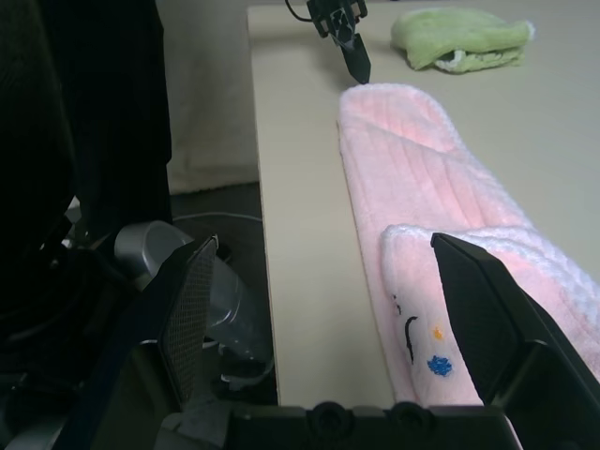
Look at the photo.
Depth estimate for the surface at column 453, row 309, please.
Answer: 4.4 inches
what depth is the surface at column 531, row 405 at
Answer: 3.1 inches
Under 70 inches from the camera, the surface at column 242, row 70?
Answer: yes
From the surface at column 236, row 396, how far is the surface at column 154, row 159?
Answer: 20.0 inches
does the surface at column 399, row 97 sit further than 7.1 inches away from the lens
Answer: yes
